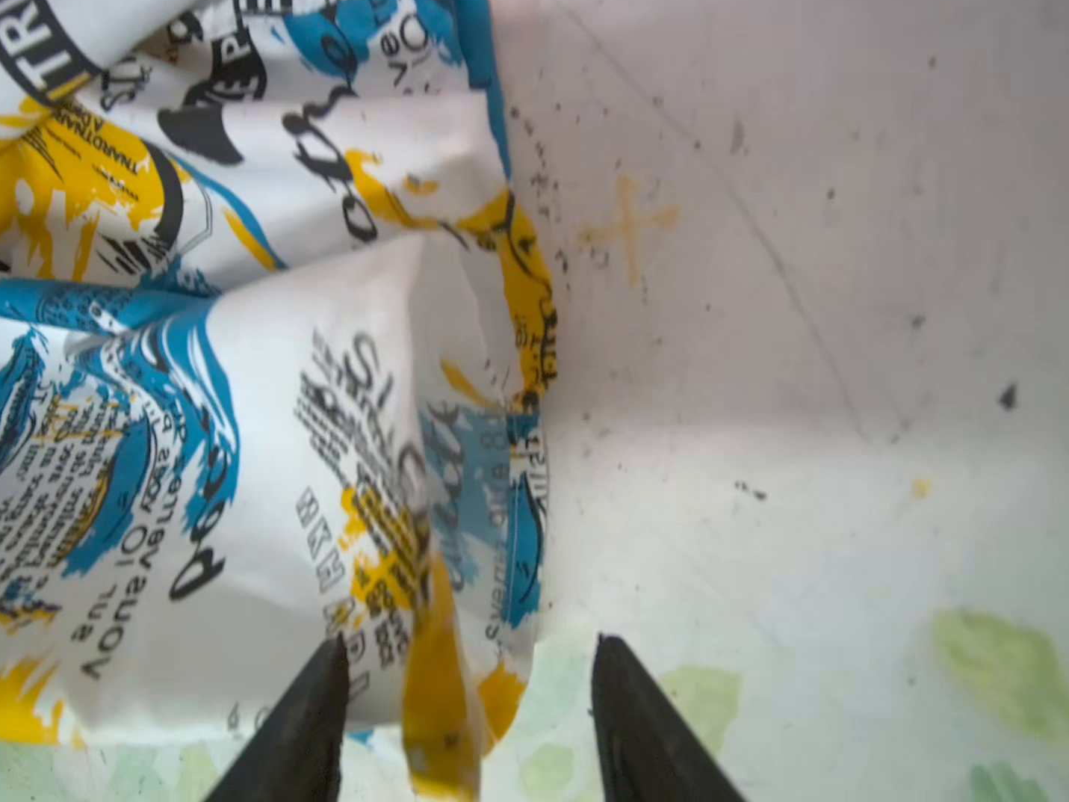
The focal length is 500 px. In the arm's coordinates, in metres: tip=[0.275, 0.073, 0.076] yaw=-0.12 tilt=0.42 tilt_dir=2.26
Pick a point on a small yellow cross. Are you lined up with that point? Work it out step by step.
Small yellow cross: at (627, 187)
Going straight down, the gripper lands at: (528, 518)
Gap right in the image ≈ 0.025 m
Gap up in the image ≈ 0.089 m
Image right, in the arm's axes = (cos(yaw), sin(yaw)) = (cos(-0.12), sin(-0.12)) = (0.993, -0.120)
Image up, in the arm's axes = (-sin(yaw), cos(yaw)) = (0.120, 0.993)
Move = gap right × image right + gap up × image up = 0.025 × (0.993, -0.120) + 0.089 × (0.120, 0.993) = (0.036, 0.085) m
Goal = tip + move = (0.275, 0.073) + (0.036, 0.085) = (0.311, 0.158) m
Length of the move = √(0.036² + 0.085²) = 0.092 m
Lined up (within 0.02 m)? 0.092 ≥ 0.02, so no
